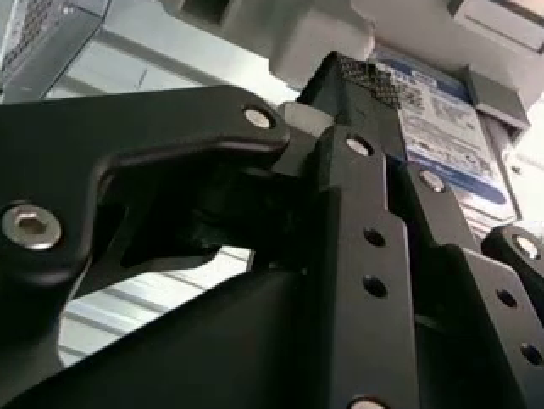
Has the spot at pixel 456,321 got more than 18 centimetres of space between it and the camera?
nope
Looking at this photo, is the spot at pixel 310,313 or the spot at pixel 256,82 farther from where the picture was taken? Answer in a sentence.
The spot at pixel 256,82 is farther.
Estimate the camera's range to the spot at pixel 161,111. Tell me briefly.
10 centimetres, roughly.
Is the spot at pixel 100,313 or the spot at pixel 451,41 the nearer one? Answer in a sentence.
The spot at pixel 451,41 is nearer.
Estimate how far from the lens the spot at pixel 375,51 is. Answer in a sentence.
It's about 35 centimetres away.
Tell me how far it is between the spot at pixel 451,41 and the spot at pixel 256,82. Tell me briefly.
Just about 11 centimetres.
